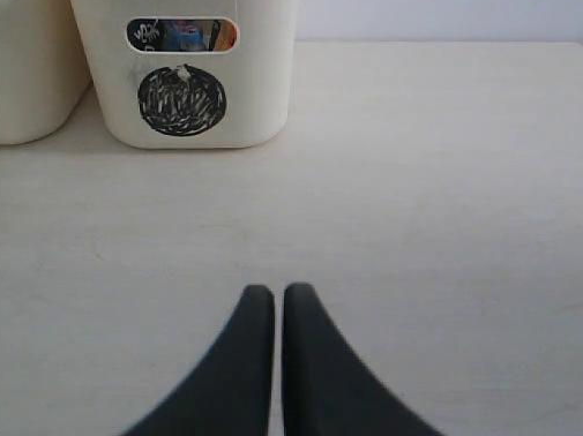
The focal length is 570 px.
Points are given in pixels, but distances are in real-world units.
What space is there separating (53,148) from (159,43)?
0.13 meters

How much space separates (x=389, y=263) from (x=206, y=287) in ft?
0.39

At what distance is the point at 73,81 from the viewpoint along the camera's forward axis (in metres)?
0.49

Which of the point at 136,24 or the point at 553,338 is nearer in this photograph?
the point at 553,338

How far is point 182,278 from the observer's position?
0.36 m

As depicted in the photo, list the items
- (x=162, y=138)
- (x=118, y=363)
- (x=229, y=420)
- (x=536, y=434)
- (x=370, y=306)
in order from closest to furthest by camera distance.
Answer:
(x=229, y=420) < (x=536, y=434) < (x=118, y=363) < (x=370, y=306) < (x=162, y=138)

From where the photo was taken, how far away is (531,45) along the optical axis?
0.65 m

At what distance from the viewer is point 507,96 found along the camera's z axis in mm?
556

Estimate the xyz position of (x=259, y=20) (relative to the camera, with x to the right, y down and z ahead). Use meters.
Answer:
(-0.023, -0.140, 0.393)

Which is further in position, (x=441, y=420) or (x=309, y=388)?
(x=441, y=420)

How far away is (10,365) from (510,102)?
18.57 inches

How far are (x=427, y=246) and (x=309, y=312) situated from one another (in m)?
0.30

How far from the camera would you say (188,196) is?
1.398 ft

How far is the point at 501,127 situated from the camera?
510mm

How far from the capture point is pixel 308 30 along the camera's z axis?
2.118ft

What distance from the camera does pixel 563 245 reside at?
0.39m

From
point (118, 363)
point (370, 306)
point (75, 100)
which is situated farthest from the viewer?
point (75, 100)

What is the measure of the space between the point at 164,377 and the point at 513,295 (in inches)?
8.32

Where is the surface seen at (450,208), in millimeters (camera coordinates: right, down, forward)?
(117, -7, 421)

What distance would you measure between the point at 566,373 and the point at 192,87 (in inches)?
12.07

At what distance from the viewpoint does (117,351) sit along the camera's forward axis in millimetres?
320

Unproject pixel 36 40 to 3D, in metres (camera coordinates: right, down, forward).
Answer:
(-0.195, -0.135, 0.427)

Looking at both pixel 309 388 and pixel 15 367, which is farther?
pixel 15 367
